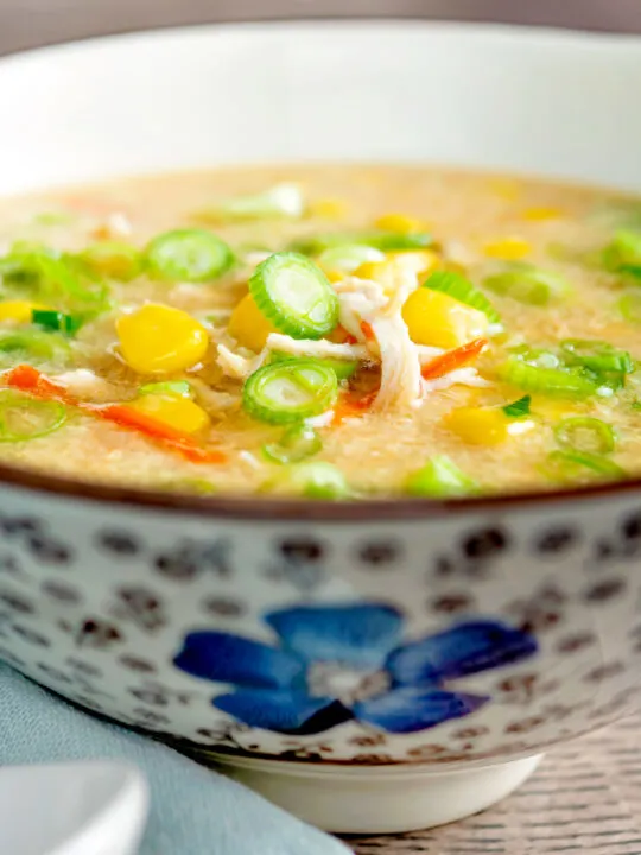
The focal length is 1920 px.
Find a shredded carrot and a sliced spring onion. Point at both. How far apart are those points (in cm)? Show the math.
Shredded carrot: at (159, 432), depth ~ 23.4 cm
Sliced spring onion: at (363, 240), depth ~ 30.8 cm
Offset in the image plane ~ 4.1 cm
Depth offset = 30.8 - 23.4 = 7.4 cm
Total distance = sqrt(offset in the image plane**2 + depth offset**2) = sqrt(4.1**2 + 7.4**2) = 8.5 cm
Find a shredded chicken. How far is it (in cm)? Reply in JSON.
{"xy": [316, 348], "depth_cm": 24.7}
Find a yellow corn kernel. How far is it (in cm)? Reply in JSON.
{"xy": [484, 425], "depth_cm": 23.3}
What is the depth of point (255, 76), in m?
0.36
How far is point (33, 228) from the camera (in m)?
0.33
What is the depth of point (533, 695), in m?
0.21
